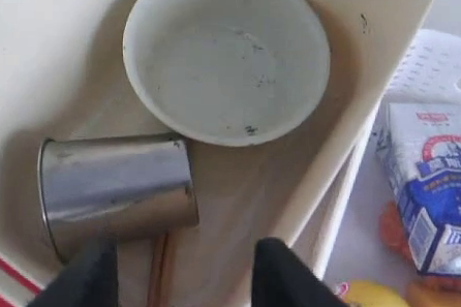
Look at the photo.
forward reach from the fingertips to the white ceramic bowl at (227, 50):
25.9 cm.
the white ceramic bowl offset from gripper (L/R):
Right by 3.3 cm.
tool-frame up/down offset to the white ceramic bowl:
Up by 0.3 cm.
